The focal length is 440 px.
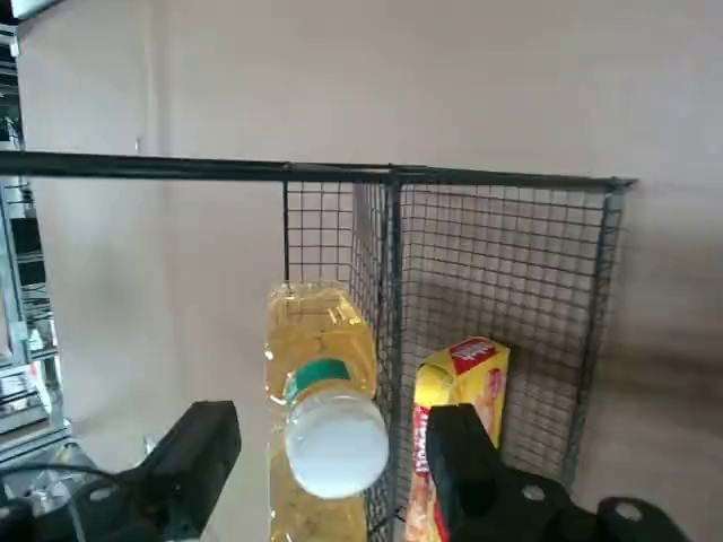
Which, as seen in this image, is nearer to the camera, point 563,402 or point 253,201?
point 563,402

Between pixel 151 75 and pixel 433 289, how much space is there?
2.007 feet

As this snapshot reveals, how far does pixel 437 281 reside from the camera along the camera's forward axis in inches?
16.83

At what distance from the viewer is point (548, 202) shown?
0.350 m

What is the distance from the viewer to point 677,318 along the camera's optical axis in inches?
12.08

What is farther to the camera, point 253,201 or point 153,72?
point 153,72

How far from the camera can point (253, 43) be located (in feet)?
1.787

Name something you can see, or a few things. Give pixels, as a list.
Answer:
- bottle (322, 374)

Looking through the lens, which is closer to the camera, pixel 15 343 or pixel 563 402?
pixel 563 402

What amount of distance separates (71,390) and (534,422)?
55.20 inches

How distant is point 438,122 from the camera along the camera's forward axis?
401 mm

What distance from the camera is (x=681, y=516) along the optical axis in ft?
1.066

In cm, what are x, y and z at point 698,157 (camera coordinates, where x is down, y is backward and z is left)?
(-7.8, -28.5, -22.0)

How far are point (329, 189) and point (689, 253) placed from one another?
34.3 cm

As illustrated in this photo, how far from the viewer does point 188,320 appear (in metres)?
0.767

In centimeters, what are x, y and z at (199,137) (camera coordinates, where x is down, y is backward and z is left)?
(-20.8, -65.4, 24.9)

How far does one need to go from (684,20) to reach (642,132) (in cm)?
6.9

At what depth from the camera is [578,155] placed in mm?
331
